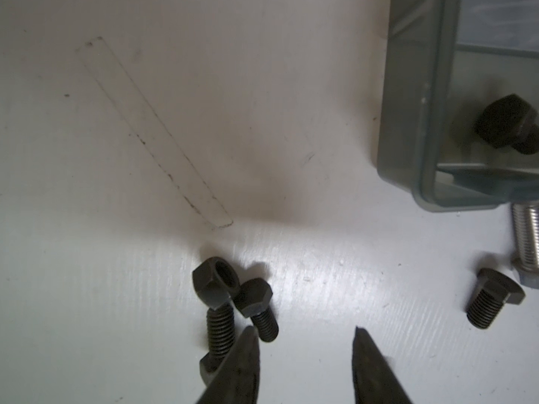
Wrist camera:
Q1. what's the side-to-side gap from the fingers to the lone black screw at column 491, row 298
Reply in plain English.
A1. Relative to the jaws, the side-to-side position of the lone black screw at column 491, row 298 is 112 millimeters right.

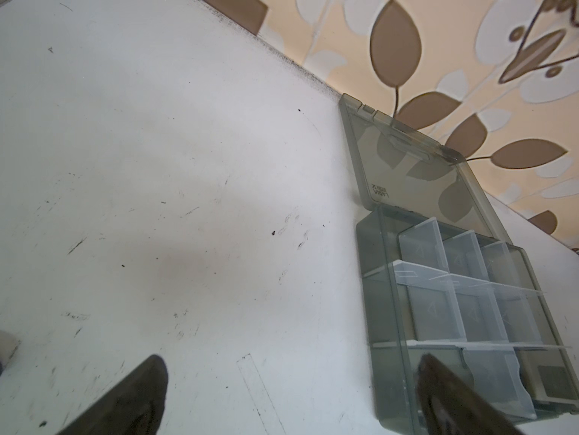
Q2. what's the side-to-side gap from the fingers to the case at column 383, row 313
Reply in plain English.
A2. Relative to the jaws, the side-to-side position of the case at column 383, row 313 is 86 millimeters right.

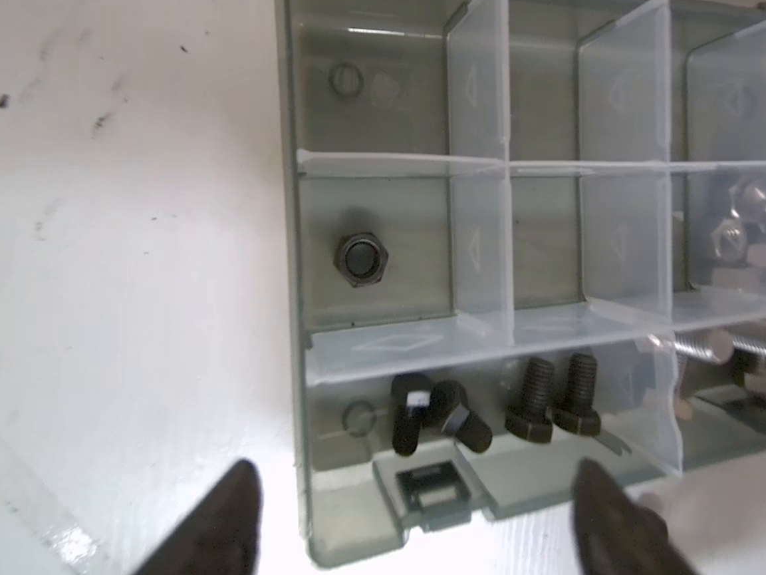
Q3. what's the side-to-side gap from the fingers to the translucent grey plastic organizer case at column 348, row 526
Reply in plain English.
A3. Relative to the jaws, the side-to-side position of the translucent grey plastic organizer case at column 348, row 526 is 26 millimeters left.

